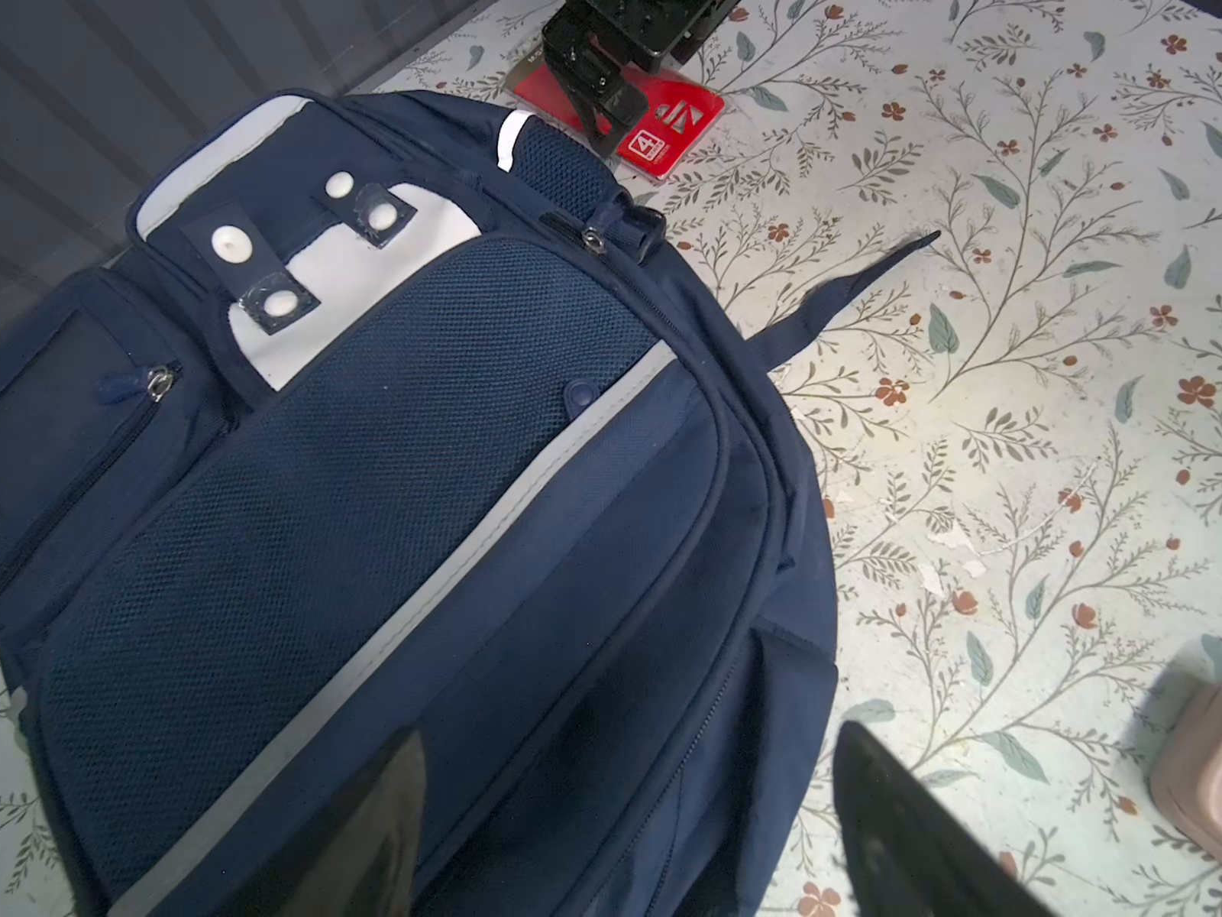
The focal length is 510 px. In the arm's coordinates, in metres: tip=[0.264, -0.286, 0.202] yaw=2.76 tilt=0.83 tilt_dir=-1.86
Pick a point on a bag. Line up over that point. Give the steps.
Bag: at (366, 469)
Going straight down, the gripper lands at: (643, 718)
Error right in the picture ≈ -0.100 m
Error up in the picture ≈ 0.078 m
Picture right, in the arm's axes = (cos(yaw), sin(yaw)) = (cos(2.76), sin(2.76)) = (-0.928, 0.372)
Picture up, in the arm's axes = (-sin(yaw), cos(yaw)) = (-0.372, -0.928)
Move = error right × picture right + error up × picture up = -0.100 × (-0.928, 0.372) + 0.078 × (-0.372, -0.928) = (0.064, -0.110) m
Target = tip + move = (0.264, -0.286) + (0.064, -0.110) = (0.328, -0.396) m
Length of the move = √(0.064² + (-0.110)²) = 0.127 m
Lined up already (within 0.02 m)? 0.127 ≥ 0.02, so no
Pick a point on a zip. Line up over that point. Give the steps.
Zip: at (163, 377)
Going straight down, the gripper lands at: (643, 718)
Error right in the picture ≈ -0.202 m
Error up in the picture ≈ 0.123 m
Picture right, in the arm's axes = (cos(yaw), sin(yaw)) = (cos(2.76), sin(2.76)) = (-0.928, 0.372)
Picture up, in the arm's axes = (-sin(yaw), cos(yaw)) = (-0.372, -0.928)
Move = error right × picture right + error up × picture up = -0.202 × (-0.928, 0.372) + 0.123 × (-0.372, -0.928) = (0.142, -0.189) m
Target = tip + move = (0.264, -0.286) + (0.142, -0.189) = (0.406, -0.475) m
Length of the move = √(0.142² + (-0.189)²) = 0.236 m
Lined up already (within 0.02 m)? 0.236 ≥ 0.02, so no
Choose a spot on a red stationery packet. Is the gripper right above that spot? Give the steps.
Red stationery packet: at (687, 106)
Going straight down, the gripper lands at: (643, 718)
Error right in the picture ≈ 0.034 m
Error up in the picture ≈ 0.375 m
Picture right, in the arm's axes = (cos(yaw), sin(yaw)) = (cos(2.76), sin(2.76)) = (-0.928, 0.372)
Picture up, in the arm's axes = (-sin(yaw), cos(yaw)) = (-0.372, -0.928)
Move = error right × picture right + error up × picture up = 0.034 × (-0.928, 0.372) + 0.375 × (-0.372, -0.928) = (-0.171, -0.335) m
Target = tip + move = (0.264, -0.286) + (-0.171, -0.335) = (0.093, -0.621) m
Length of the move = √((-0.171)² + (-0.335)²) = 0.376 m
Lined up (within 0.02 m)? 0.376 ≥ 0.02, so no
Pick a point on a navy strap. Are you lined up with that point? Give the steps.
Navy strap: at (784, 338)
Going straight down, the gripper lands at: (643, 718)
Error right in the picture ≈ 0.086 m
Error up in the picture ≈ 0.193 m
Picture right, in the arm's axes = (cos(yaw), sin(yaw)) = (cos(2.76), sin(2.76)) = (-0.928, 0.372)
Picture up, in the arm's axes = (-sin(yaw), cos(yaw)) = (-0.372, -0.928)
Move = error right × picture right + error up × picture up = 0.086 × (-0.928, 0.372) + 0.193 × (-0.372, -0.928) = (-0.152, -0.147) m
Target = tip + move = (0.264, -0.286) + (-0.152, -0.147) = (0.112, -0.433) m
Length of the move = √((-0.152)² + (-0.147)²) = 0.211 m
Lined up (within 0.02 m)? 0.211 ≥ 0.02, so no
